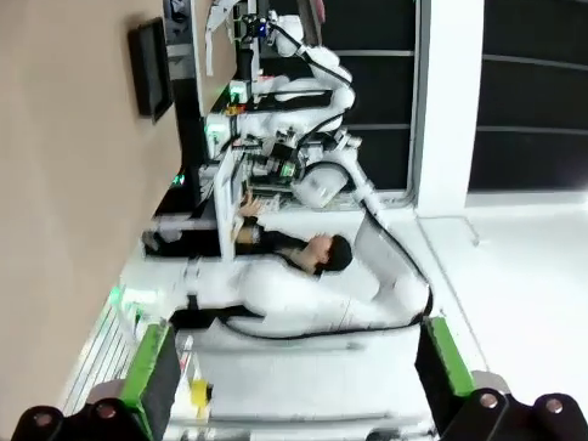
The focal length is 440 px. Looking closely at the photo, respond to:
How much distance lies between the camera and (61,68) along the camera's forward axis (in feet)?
1.522

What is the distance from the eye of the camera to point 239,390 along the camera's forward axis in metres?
3.292

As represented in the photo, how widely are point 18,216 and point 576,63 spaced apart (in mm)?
5959

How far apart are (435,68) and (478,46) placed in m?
0.563

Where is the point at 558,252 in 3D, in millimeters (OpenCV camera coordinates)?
(3037, 386, 4439)

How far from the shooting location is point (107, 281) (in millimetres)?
601

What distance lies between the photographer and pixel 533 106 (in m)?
4.834

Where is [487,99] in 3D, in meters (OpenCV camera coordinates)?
(2.334, -1.452, 4.816)

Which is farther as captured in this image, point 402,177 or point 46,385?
point 402,177

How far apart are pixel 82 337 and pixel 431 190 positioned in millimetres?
5090

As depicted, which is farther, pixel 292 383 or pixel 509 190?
pixel 509 190

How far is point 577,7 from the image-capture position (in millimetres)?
4137

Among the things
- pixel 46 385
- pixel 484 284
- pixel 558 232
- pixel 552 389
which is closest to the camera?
pixel 46 385

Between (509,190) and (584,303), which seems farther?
(509,190)

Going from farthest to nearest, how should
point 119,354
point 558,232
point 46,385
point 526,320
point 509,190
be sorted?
point 509,190 → point 558,232 → point 526,320 → point 119,354 → point 46,385

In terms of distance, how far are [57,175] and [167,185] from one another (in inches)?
18.04

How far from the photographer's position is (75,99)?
1.667 ft

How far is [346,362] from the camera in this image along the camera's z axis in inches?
136.98

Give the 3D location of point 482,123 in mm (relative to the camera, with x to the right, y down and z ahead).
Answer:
(2315, -1180, 4970)

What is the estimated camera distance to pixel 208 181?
7.230 feet

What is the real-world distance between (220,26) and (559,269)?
13.713 ft

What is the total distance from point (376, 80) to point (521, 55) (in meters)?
1.846

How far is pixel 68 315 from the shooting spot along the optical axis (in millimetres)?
476
